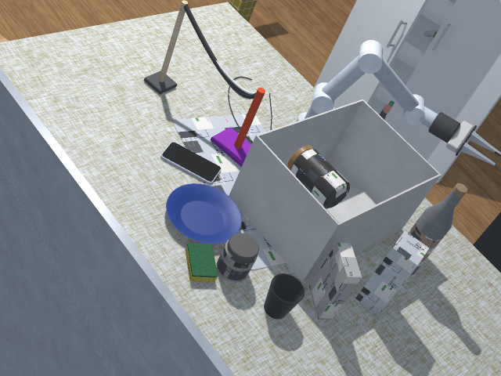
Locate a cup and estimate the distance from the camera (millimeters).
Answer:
(284, 291), 1708 millimeters

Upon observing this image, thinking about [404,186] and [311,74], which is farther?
[311,74]

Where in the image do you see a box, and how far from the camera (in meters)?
(392, 272), 1.706 meters

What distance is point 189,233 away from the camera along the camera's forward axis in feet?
5.772

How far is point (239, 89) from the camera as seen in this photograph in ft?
6.347

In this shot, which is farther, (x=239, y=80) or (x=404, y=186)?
(x=239, y=80)

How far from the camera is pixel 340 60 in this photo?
3.430 metres

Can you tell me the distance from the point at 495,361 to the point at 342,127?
724 mm

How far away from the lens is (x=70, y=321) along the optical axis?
5.569 ft

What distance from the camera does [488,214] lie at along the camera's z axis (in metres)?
3.522

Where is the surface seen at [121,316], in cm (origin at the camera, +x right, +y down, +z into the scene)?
(-26.0, 25.9, 149.4)

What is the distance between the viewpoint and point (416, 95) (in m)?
2.236

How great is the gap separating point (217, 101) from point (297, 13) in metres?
2.213

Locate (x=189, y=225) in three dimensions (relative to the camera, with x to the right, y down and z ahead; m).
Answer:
(-0.147, 0.092, 1.788)

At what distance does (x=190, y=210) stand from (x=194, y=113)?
372 mm

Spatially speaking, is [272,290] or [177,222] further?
[177,222]

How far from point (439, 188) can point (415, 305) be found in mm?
1770

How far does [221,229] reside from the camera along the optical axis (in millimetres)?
1812

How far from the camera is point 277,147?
1.871 meters
